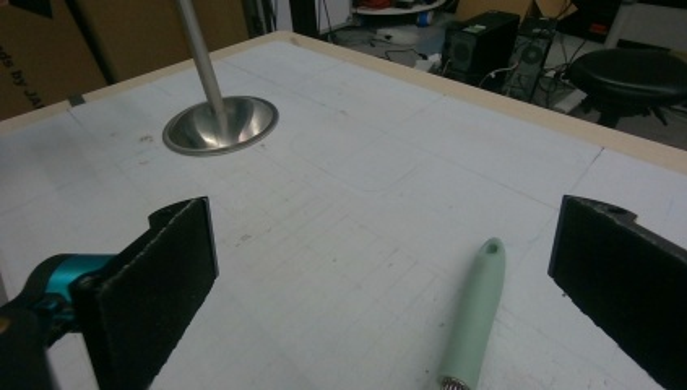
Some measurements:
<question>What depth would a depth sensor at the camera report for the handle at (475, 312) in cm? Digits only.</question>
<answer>21.9</answer>
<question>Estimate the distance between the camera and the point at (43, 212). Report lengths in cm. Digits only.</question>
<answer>34.7</answer>
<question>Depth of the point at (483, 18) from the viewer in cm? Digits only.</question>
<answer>175.3</answer>
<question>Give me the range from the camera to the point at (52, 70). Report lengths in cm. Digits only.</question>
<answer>158.1</answer>
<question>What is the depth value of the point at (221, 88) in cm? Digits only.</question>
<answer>54.3</answer>
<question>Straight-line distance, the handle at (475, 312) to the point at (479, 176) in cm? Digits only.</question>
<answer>17.0</answer>
